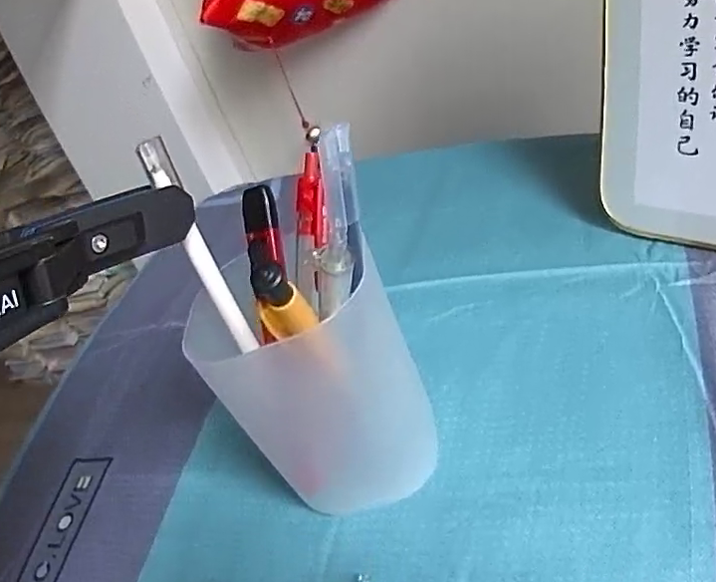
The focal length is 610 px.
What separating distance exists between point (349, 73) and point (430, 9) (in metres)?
0.126

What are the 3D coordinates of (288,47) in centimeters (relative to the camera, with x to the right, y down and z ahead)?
(-9.3, -29.6, 69.9)

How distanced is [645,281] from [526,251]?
0.246 ft

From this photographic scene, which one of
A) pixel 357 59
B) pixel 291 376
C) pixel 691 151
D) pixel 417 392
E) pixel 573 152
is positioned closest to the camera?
pixel 291 376

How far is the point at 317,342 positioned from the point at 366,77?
0.570 meters

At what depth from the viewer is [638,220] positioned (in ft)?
1.028

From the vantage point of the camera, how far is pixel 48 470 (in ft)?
1.172

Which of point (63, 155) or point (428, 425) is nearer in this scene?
point (428, 425)

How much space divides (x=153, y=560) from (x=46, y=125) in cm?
90.6

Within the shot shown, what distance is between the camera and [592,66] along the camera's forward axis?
58.9 centimetres

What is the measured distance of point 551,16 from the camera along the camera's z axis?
22.54 inches

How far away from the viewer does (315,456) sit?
22.2 centimetres

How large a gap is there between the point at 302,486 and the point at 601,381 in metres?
0.136

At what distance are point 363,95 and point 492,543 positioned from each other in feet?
1.975

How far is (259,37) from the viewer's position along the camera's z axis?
580 millimetres

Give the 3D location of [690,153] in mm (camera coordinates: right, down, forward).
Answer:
(167, -81, 284)

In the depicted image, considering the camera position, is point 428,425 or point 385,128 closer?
point 428,425

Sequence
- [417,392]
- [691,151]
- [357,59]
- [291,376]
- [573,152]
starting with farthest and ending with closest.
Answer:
[357,59]
[573,152]
[691,151]
[417,392]
[291,376]

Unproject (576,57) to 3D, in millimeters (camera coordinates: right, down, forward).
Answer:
(211, -257, 589)

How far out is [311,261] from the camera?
0.598 feet

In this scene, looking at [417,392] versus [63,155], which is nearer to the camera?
[417,392]

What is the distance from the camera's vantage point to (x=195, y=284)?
0.455 m

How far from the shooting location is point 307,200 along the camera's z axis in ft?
0.739
